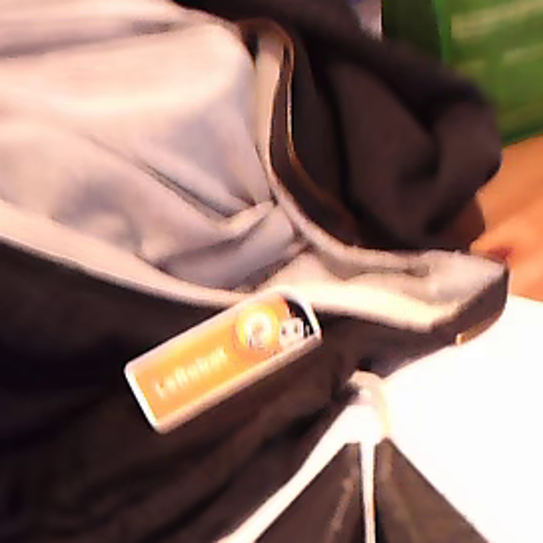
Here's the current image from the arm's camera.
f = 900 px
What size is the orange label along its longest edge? Looks like 10.1 centimeters.
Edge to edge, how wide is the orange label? 3.9 centimeters, roughly.
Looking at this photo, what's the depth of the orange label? Looks like 46.1 centimeters.
